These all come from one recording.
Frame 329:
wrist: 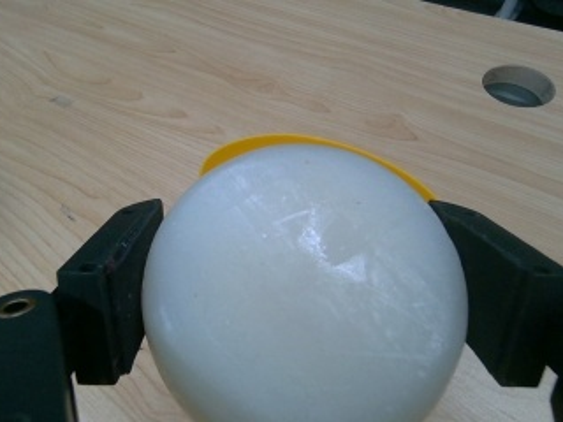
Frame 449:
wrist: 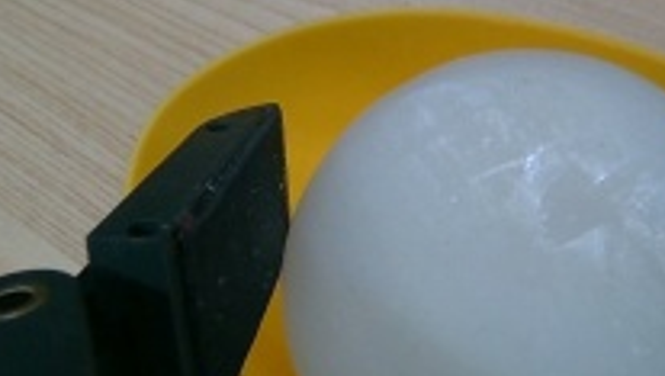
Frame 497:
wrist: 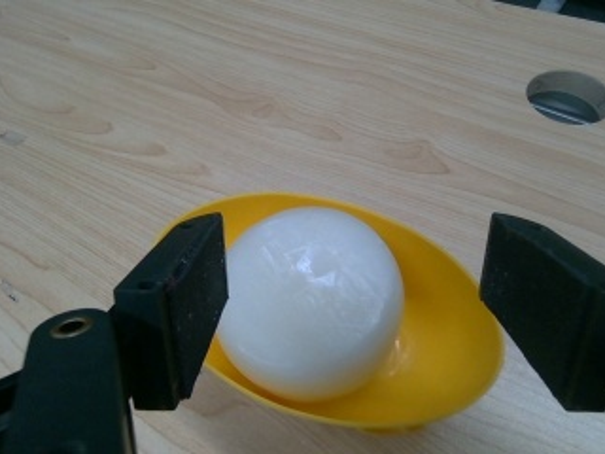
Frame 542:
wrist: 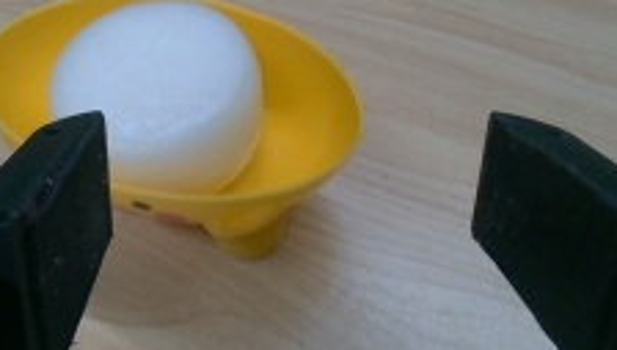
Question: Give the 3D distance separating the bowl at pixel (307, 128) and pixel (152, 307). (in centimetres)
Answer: They're about 8.0 cm apart.

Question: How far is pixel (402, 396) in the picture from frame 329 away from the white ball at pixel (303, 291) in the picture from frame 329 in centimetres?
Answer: Somewhere around 2.3 cm.

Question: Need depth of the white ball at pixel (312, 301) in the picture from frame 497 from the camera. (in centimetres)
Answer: Looks like 12.8 cm.

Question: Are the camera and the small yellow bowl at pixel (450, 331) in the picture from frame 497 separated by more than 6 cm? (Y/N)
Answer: Y

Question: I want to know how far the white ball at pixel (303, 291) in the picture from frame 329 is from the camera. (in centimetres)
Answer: I'd estimate 6.7 cm.

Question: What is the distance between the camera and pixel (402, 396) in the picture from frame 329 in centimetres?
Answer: Roughly 6.4 cm from the viewpoint.

